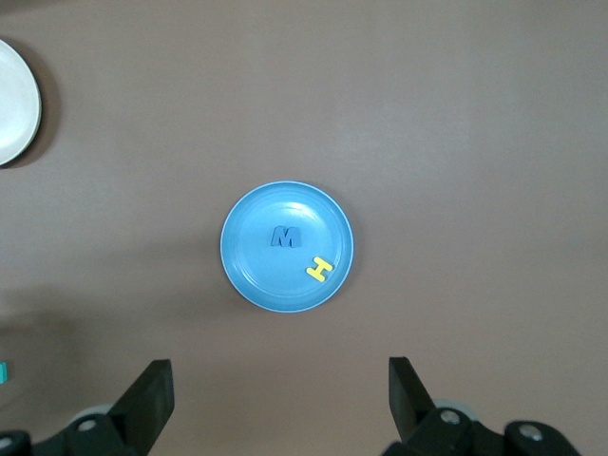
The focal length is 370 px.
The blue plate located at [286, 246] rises 2 cm from the table.
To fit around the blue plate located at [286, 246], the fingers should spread 20 cm.
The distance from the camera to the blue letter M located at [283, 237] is 56 cm.
